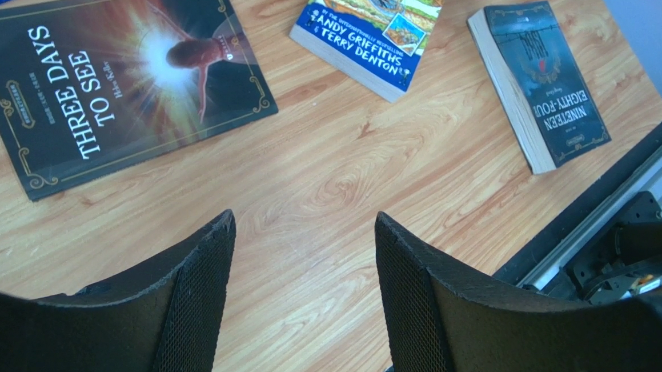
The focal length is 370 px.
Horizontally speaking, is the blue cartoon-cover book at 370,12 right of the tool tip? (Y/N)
Y
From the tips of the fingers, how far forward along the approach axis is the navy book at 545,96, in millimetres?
287mm
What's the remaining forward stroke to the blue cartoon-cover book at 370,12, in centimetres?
29.9cm
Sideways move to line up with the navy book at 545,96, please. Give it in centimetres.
Right by 29.6cm
